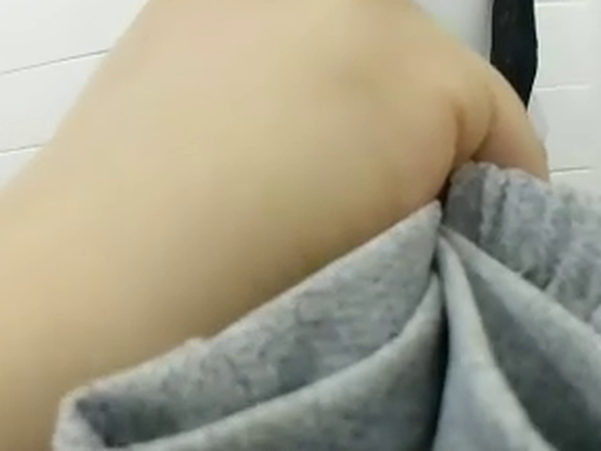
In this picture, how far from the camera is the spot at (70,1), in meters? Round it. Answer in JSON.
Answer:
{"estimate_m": 1.7}
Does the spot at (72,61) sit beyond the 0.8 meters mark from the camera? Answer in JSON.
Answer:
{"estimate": true}
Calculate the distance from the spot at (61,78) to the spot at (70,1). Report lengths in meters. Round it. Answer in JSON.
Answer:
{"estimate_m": 0.2}
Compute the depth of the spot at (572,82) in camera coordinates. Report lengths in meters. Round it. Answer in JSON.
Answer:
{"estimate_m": 1.6}
